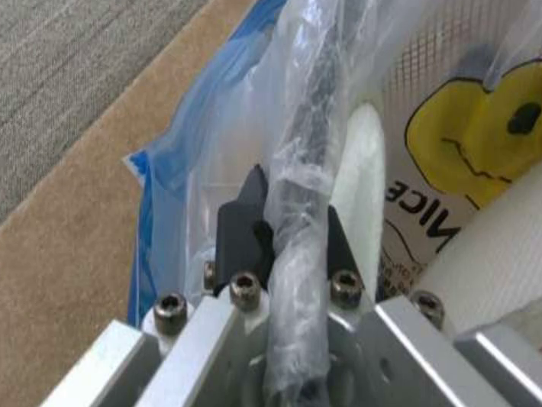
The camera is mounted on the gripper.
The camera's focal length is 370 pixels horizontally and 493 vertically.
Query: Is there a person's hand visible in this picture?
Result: No, there is no hand in view.
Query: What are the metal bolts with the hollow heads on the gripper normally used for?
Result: They are used to fasten parts together.
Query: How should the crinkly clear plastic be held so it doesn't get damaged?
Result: Gently, without pulling hard
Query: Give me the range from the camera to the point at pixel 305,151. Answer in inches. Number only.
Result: 4.6
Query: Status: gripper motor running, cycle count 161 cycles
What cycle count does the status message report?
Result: 161 cycles
